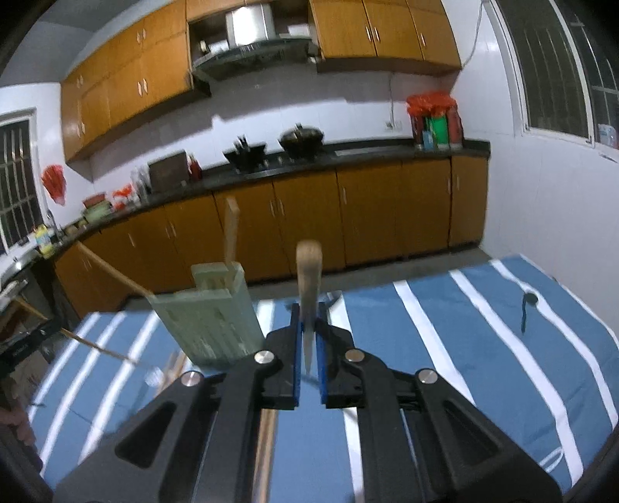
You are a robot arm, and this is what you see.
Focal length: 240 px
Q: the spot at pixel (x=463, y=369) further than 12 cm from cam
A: yes
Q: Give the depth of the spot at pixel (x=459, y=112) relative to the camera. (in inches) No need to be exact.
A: About 56 in from the camera.
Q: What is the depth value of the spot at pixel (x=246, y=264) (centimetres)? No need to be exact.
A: Around 156 cm.
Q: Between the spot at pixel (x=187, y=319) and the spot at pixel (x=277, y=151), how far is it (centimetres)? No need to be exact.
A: 175 cm or so.
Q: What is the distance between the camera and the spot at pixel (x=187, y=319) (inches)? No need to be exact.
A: It's about 10 in away.
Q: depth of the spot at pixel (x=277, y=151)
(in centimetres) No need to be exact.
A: Its depth is about 177 cm.
